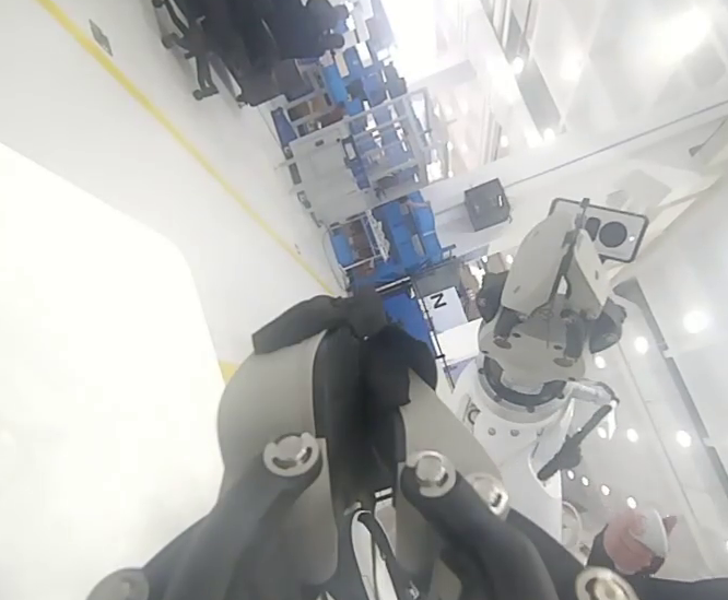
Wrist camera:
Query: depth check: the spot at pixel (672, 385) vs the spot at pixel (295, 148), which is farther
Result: the spot at pixel (672, 385)
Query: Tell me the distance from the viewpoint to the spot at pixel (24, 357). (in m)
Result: 0.42 m
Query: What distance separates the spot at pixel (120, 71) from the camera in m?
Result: 2.53 m
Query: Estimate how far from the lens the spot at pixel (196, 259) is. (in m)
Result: 2.57 m
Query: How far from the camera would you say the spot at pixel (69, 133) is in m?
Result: 1.89 m
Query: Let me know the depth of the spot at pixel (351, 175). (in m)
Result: 6.38 m
